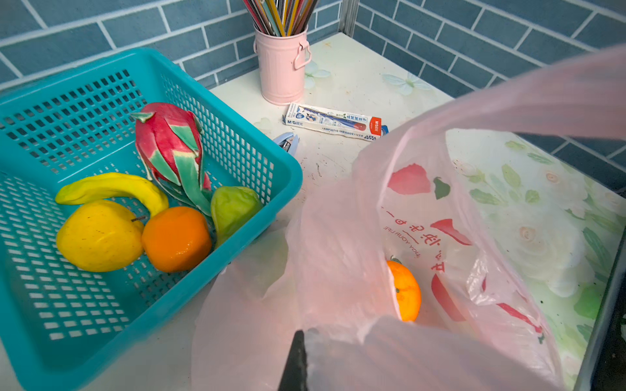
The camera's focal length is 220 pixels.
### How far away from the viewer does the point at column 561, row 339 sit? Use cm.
27.5 centimetres

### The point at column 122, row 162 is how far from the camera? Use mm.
360 millimetres

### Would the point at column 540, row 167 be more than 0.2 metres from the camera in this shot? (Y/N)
Y

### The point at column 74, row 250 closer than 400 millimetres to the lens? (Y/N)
Y

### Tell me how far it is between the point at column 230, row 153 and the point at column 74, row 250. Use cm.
19.4 centimetres

